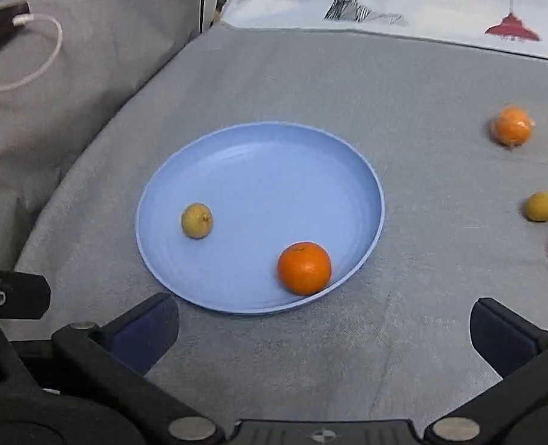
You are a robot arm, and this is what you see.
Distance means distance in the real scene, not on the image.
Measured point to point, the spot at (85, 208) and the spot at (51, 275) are 2.9 inches apart.
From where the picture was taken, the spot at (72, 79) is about 14.9 inches away.
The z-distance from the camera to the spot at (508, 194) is 14.1 inches.
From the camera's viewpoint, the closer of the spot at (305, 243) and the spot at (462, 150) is the spot at (305, 243).
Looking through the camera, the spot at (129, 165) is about 16.8 inches away.
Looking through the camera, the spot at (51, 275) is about 13.3 inches away.
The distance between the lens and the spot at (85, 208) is 15.1 inches.
